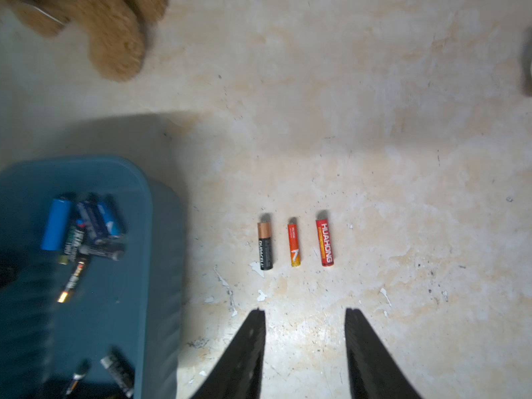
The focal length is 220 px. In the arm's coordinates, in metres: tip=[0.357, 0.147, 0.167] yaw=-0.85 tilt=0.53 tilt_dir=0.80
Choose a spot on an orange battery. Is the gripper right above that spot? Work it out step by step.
Orange battery: pixel (294, 245)
Where the gripper would land: (305, 255)
Error right in the picture ~ -0.012 m
Error up in the picture ~ 0.011 m
Picture right, in the arm's axes = (cos(yaw), sin(yaw)) = (cos(-0.85), sin(-0.85)) = (0.660, -0.751)
Picture up, in the arm's axes = (-sin(yaw), cos(yaw)) = (0.751, 0.660)
Move = error right * picture right + error up * picture up = -0.012 * (0.660, -0.751) + 0.011 * (0.751, 0.660) = (0.000, 0.016) m
Target = tip + move = (0.357, 0.147) + (0.000, 0.016) = (0.357, 0.163) m
Length of the move = sqrt(0.000**2 + 0.016**2) = 0.016 m
Lined up (within 0.02 m)? 0.016 < 0.02, so yes
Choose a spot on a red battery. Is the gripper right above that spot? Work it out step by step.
Red battery: pixel (323, 223)
Where the gripper would land: (305, 255)
Error right in the picture ~ 0.018 m
Error up in the picture ~ 0.033 m
Picture right, in the arm's axes = (cos(yaw), sin(yaw)) = (cos(-0.85), sin(-0.85)) = (0.660, -0.751)
Picture up, in the arm's axes = (-sin(yaw), cos(yaw)) = (0.751, 0.660)
Move = error right * picture right + error up * picture up = 0.018 * (0.660, -0.751) + 0.033 * (0.751, 0.660) = (0.037, 0.008) m
Target = tip + move = (0.357, 0.147) + (0.037, 0.008) = (0.394, 0.155) m
Length of the move = sqrt(0.037**2 + 0.008**2) = 0.038 m
Lined up (within 0.02 m)? 0.038 >= 0.02, so no
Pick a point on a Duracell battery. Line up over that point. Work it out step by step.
Duracell battery: pixel (265, 225)
Where the gripper would land: (305, 255)
Error right in the picture ~ -0.043 m
Error up in the picture ~ 0.031 m
Picture right, in the arm's axes = (cos(yaw), sin(yaw)) = (cos(-0.85), sin(-0.85)) = (0.660, -0.751)
Picture up, in the arm's axes = (-sin(yaw), cos(yaw)) = (0.751, 0.660)
Move = error right * picture right + error up * picture up = -0.043 * (0.660, -0.751) + 0.031 * (0.751, 0.660) = (-0.005, 0.053) m
Target = tip + move = (0.357, 0.147) + (-0.005, 0.053) = (0.352, 0.200) m
Length of the move = sqrt((-0.005)**2 + 0.053**2) = 0.053 m
Lined up to begin with (within 0.02 m)? 0.053 >= 0.02, so no
